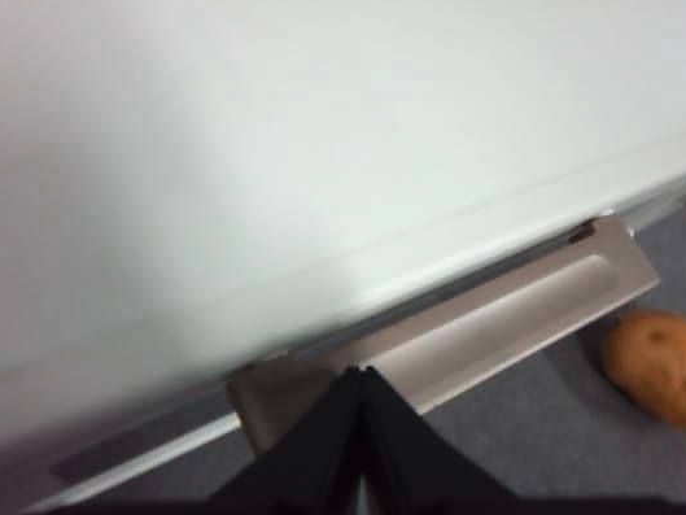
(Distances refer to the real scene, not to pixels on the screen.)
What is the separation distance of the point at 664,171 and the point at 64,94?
6.60 inches

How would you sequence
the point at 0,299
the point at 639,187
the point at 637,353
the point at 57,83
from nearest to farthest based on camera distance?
the point at 0,299 → the point at 57,83 → the point at 639,187 → the point at 637,353

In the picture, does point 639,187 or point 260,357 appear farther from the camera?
point 639,187

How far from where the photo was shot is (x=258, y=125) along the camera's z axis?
0.143 meters

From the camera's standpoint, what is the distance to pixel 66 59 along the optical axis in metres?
0.135

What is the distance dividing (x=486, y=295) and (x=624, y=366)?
259mm

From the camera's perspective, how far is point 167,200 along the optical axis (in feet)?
0.421

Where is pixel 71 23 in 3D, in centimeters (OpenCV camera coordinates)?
(-6.2, -5.3, 13.7)

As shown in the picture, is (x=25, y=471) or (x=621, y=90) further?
(x=621, y=90)

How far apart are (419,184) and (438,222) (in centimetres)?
1.1

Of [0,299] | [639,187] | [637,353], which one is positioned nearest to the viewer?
[0,299]

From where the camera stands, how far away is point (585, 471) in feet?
1.182

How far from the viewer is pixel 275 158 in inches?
5.55

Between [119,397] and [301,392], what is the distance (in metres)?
0.038

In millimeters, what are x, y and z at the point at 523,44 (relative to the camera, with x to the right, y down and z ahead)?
(56, -66, 183)

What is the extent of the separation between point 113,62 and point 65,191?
0.035 metres

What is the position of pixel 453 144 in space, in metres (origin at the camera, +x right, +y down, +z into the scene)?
(0.030, -0.031, 0.160)

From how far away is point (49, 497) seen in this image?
0.615 ft

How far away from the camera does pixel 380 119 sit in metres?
0.156

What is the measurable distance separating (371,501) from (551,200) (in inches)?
3.79

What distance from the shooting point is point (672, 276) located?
45.4cm

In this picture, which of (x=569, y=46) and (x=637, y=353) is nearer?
(x=569, y=46)

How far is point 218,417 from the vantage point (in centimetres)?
19.6
